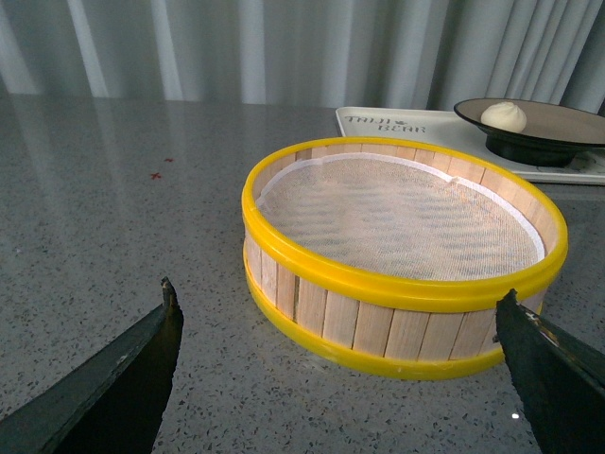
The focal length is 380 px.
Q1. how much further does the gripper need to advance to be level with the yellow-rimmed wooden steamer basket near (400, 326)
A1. 6.3 cm

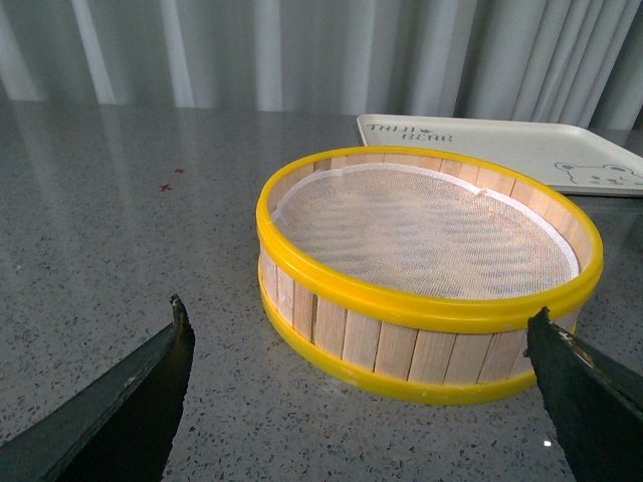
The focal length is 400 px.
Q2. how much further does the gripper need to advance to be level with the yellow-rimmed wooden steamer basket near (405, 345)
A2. 6.4 cm

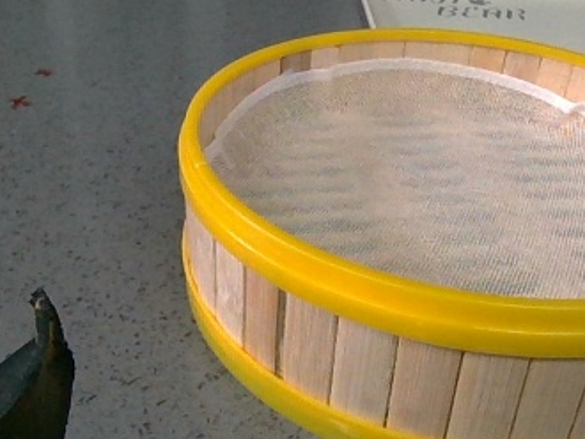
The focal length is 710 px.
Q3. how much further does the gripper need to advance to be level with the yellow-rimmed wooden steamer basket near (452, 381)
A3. 6.4 cm

